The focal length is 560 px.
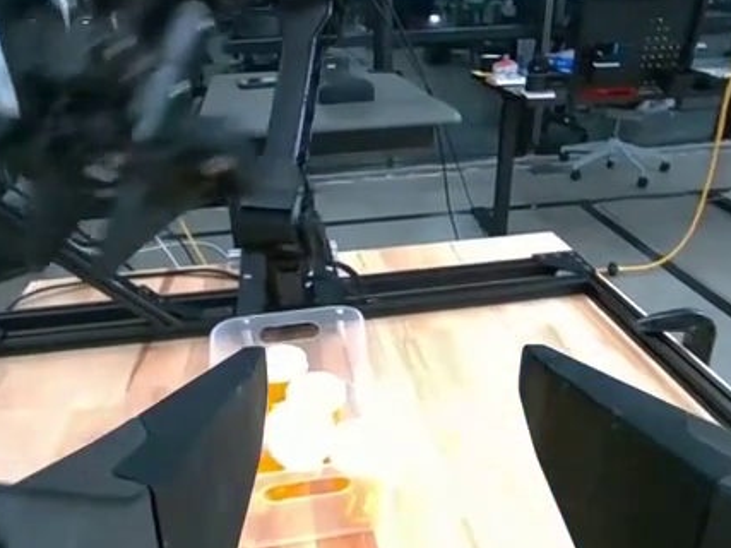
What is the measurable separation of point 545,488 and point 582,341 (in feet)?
0.728

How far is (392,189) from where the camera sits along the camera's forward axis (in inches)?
143.52

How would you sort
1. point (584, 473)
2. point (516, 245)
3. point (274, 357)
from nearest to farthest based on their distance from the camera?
point (584, 473) → point (274, 357) → point (516, 245)

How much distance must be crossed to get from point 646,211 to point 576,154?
0.879 meters

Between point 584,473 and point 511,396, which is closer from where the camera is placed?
point 584,473

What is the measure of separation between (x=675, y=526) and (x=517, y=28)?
3.855 metres

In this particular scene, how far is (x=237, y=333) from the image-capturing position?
20.30 inches

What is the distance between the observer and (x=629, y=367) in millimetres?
574

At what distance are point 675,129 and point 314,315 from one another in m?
4.286

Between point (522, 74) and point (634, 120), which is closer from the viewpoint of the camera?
point (522, 74)

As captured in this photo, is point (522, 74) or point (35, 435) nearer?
point (35, 435)

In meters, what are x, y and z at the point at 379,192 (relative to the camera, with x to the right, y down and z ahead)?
(0.084, -0.526, 3.587)

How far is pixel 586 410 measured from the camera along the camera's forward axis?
0.269 feet

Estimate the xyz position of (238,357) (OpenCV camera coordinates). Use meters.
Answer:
(-0.023, 0.015, 0.098)

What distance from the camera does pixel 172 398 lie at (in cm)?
8.0

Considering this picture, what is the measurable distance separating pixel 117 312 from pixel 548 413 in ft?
2.136

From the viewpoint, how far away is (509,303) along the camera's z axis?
69.0 cm

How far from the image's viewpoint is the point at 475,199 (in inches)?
135.56

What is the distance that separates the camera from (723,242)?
2.860 metres

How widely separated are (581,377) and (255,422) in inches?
2.13

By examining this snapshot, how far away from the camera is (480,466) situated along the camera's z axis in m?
0.461

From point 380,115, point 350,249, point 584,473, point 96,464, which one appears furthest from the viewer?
point 350,249

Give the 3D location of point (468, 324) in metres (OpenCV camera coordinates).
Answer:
(0.119, 0.059, 0.653)
